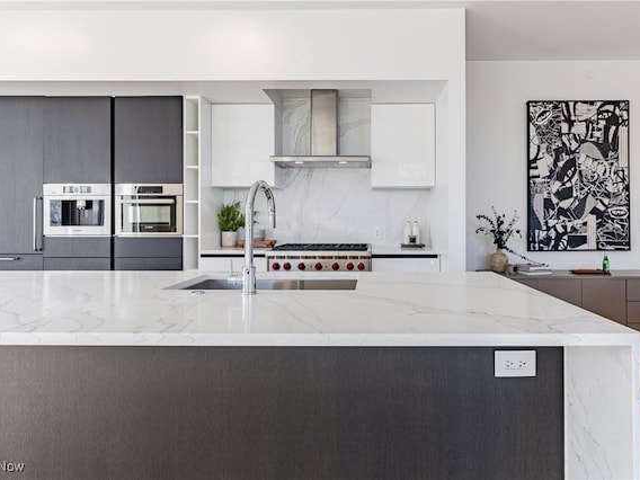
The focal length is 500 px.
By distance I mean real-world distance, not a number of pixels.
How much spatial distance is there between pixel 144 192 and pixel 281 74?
4.63 feet

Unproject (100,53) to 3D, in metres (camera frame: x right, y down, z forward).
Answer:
(-1.56, -1.33, 3.54)

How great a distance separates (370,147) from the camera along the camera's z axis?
178 inches

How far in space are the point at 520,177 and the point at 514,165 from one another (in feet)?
0.41

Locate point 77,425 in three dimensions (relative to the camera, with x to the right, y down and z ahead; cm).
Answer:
(-61, 46, 125)

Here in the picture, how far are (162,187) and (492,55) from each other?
121 inches

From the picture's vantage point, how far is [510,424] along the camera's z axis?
1.23m

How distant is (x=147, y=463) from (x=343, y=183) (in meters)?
3.57

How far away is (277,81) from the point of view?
3544 millimetres

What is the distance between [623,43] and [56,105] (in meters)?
4.60

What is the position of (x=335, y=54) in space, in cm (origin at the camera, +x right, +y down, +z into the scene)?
(11, -130, 347)

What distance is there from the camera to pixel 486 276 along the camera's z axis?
7.26ft

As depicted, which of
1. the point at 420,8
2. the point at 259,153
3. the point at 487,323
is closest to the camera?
the point at 487,323

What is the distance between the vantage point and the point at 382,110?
162 inches

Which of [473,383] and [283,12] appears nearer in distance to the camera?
[473,383]

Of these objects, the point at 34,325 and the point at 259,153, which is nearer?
the point at 34,325

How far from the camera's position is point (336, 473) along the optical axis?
1240 millimetres

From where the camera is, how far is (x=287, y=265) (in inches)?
151

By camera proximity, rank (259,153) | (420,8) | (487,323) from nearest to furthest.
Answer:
1. (487,323)
2. (420,8)
3. (259,153)

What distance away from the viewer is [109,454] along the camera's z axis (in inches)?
48.8

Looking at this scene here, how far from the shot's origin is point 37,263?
12.9 ft

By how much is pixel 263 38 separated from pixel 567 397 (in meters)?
3.07
